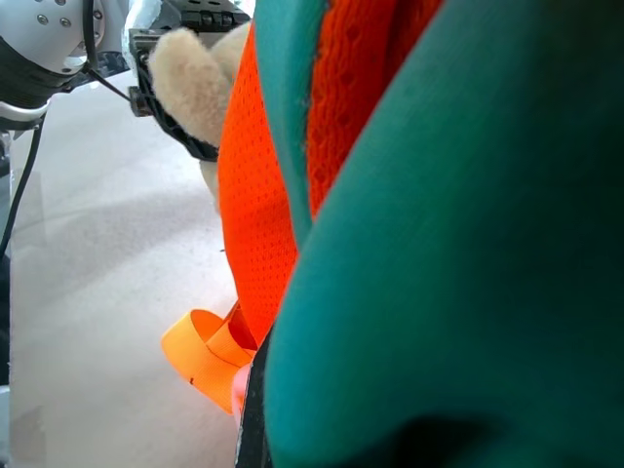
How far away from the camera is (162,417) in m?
0.237

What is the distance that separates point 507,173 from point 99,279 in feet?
1.098

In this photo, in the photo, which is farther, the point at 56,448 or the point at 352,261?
the point at 56,448

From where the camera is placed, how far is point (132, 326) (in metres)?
0.282

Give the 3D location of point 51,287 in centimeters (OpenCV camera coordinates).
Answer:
(-21.3, 4.4, 31.7)

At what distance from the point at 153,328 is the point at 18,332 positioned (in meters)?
0.110

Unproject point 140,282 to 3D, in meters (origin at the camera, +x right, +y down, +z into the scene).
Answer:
(-0.134, 0.039, 0.309)

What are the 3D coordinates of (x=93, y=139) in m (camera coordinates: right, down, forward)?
(-0.262, -0.115, 0.467)

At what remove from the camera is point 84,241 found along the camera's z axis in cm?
35.0

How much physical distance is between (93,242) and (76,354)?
0.112 metres

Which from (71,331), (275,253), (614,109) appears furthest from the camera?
(71,331)

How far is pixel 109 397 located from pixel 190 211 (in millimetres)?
170

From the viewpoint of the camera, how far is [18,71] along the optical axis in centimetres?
23.3

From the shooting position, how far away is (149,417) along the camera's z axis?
238 mm

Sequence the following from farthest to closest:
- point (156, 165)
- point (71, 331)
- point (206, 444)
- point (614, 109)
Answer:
point (156, 165)
point (71, 331)
point (206, 444)
point (614, 109)

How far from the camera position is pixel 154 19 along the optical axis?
17.3 cm

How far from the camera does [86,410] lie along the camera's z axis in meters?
0.246

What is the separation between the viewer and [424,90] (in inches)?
1.98

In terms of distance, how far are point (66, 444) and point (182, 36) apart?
0.248 m

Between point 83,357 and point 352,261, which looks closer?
point 352,261

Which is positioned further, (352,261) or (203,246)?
(203,246)

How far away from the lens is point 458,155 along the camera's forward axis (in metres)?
0.051

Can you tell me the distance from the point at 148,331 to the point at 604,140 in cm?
28.9
